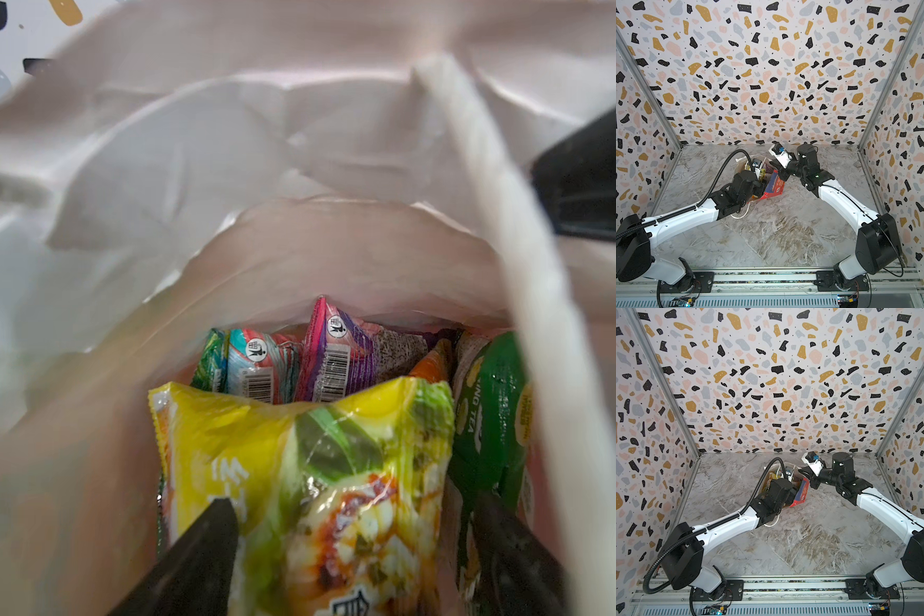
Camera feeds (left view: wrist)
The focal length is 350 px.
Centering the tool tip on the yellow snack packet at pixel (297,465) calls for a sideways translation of 1.4 cm left.
